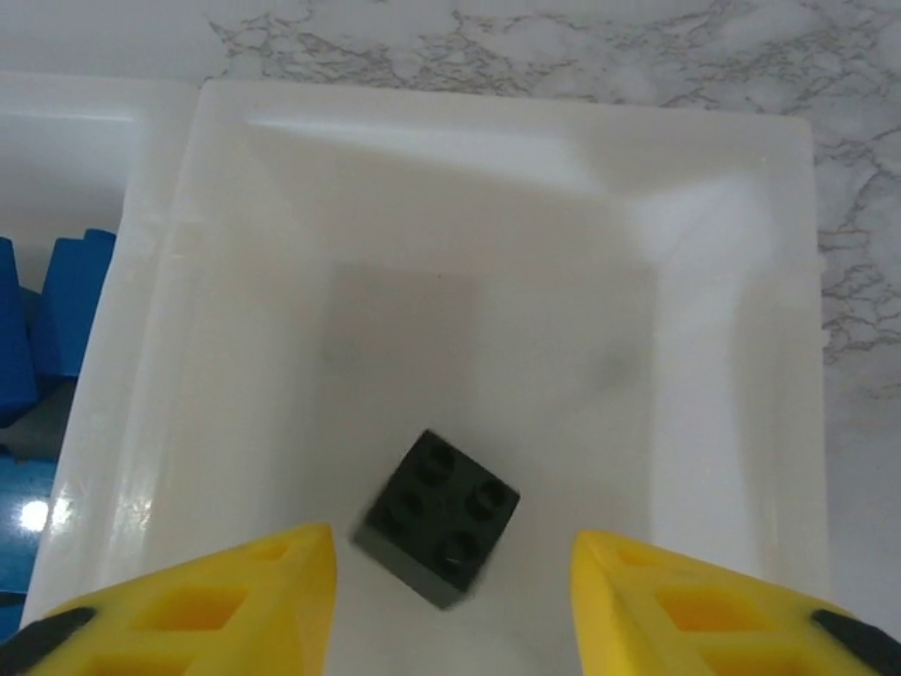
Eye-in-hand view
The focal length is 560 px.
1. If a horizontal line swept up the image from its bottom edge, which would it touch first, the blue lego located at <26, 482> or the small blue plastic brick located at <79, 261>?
the blue lego
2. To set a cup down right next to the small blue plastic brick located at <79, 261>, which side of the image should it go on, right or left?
left
